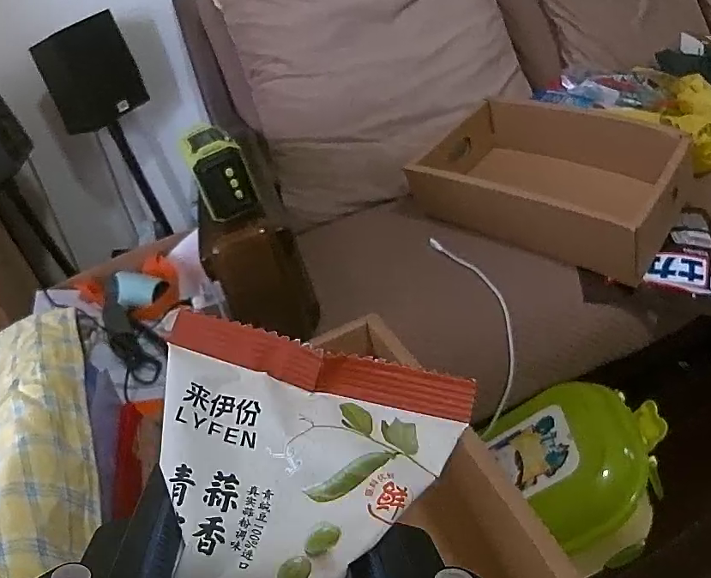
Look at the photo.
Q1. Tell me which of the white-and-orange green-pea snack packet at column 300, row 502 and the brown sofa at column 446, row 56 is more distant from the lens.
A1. The brown sofa

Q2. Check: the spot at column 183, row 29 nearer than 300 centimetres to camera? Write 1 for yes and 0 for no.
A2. 1

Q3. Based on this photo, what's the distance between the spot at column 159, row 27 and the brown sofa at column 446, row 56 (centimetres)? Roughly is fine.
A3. 63 centimetres

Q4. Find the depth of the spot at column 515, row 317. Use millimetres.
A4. 591 millimetres

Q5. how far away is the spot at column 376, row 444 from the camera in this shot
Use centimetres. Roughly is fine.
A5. 10 centimetres

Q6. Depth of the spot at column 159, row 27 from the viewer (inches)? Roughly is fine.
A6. 41 inches

